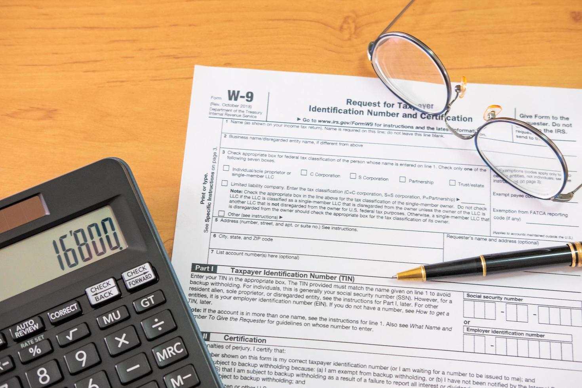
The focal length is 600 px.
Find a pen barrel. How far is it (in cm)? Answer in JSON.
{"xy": [505, 262], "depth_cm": 27.3}
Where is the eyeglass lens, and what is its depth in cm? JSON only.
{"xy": [521, 158], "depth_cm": 29.2}
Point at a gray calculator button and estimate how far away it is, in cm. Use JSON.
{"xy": [133, 368], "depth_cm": 23.2}
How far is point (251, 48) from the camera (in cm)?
30.5
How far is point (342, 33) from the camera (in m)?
0.308
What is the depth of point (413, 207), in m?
0.287
